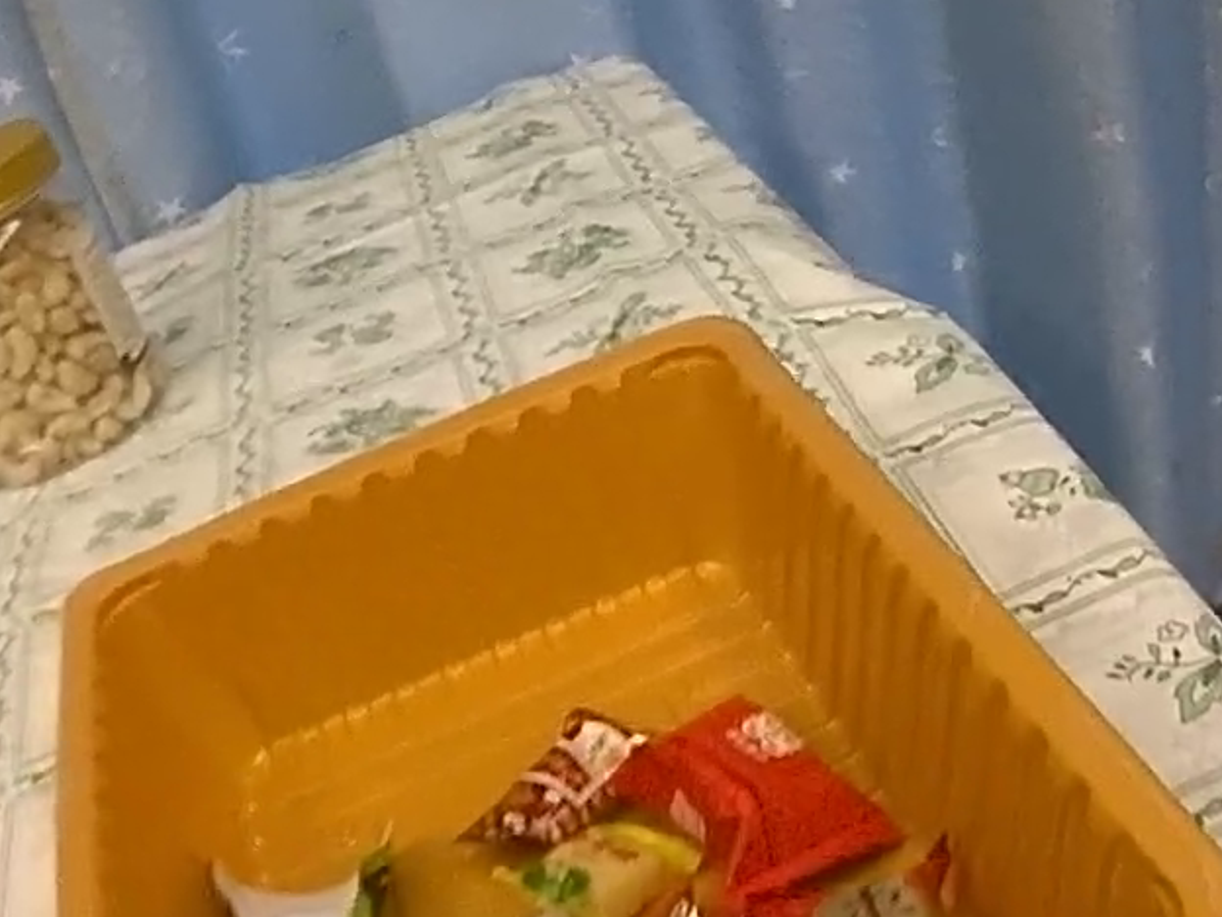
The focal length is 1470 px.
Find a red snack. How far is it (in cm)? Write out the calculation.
Pixel: (735, 780)
Opposite edges: (712, 857), (808, 746)
Span in the image = sqrt((808 - 712)^2 + (857 - 746)^2) = 147 px
True span: about 3.4 cm
Distance = focal length * true span / span in the image = 1470 * 3.4 / 147 = 34.0 cm
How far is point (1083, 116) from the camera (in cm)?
91.4
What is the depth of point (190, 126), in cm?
82.5
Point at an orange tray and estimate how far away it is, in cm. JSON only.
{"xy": [649, 531], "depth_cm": 42.4}
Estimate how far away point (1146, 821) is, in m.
0.242
